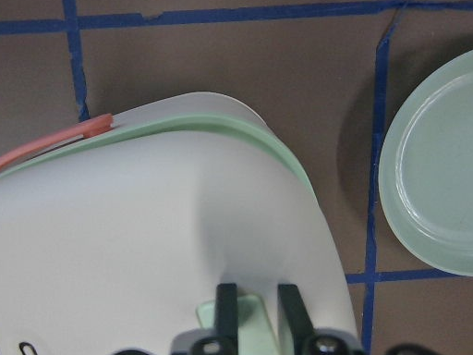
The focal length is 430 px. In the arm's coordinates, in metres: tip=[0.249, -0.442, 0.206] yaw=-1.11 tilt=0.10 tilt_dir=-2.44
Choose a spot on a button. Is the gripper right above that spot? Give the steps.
Button: at (251, 331)
Going straight down, the gripper lands at: (252, 284)
Offset right in the picture ≈ -0.005 m
Offset up in the picture ≈ 0.015 m (measured parallel to the ground, though from here the point appears below the landing spot)
Picture right, in the arm's axes = (cos(yaw), sin(yaw)) = (cos(-1.11), sin(-1.11)) = (0.445, -0.896)
Picture up, in the arm's axes = (-sin(yaw), cos(yaw)) = (0.896, 0.445)
Move = offset right × picture right + offset up × picture up = -0.005 × (0.445, -0.896) + 0.015 × (0.896, 0.445) = (0.011, 0.011) m
Target = tip + move = (0.249, -0.442) + (0.011, 0.011) = (0.260, -0.431) m
Length of the move = √(0.011² + 0.011²) = 0.016 m
Lined up (within 0.02 m)? 0.016 < 0.02, so yes
